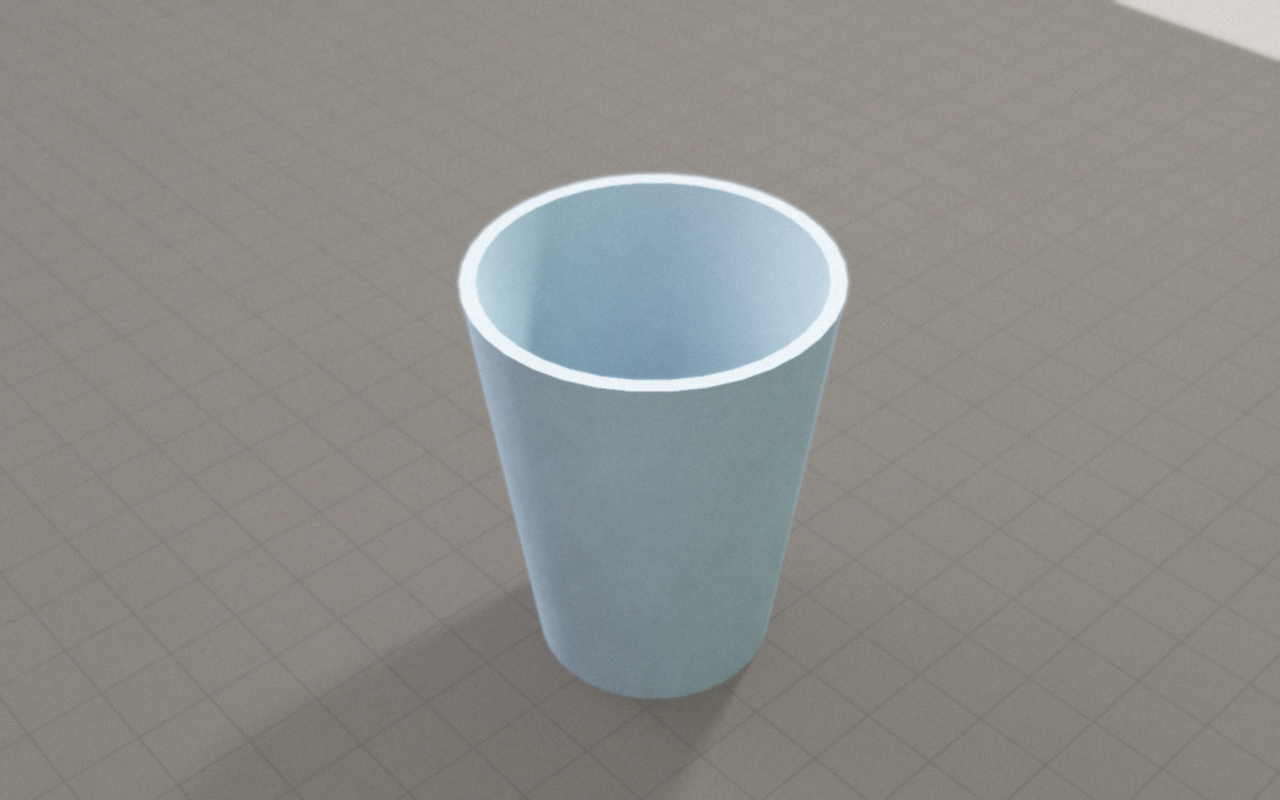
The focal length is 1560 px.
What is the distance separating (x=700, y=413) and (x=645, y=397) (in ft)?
0.035

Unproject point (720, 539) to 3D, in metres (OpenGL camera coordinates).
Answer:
(0.015, -0.027, -0.301)

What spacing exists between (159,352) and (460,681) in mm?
153

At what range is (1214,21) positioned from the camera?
215.4 cm

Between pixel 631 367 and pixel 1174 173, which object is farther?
pixel 1174 173

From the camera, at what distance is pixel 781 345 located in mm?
325

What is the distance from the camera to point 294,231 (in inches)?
19.00

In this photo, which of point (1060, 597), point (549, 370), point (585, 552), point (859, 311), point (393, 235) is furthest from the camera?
point (393, 235)

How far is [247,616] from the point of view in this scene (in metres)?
0.354

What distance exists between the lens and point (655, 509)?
29.1cm

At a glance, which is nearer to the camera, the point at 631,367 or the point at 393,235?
the point at 631,367

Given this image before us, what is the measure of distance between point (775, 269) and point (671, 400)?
6.1cm

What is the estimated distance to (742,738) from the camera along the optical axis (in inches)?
12.82

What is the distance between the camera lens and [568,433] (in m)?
0.281

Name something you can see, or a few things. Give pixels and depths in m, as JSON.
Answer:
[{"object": "cup", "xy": [653, 464], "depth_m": 0.282}]

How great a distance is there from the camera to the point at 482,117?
539 mm

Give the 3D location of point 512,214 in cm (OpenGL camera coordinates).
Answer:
(-2.6, 3.7, -31.4)
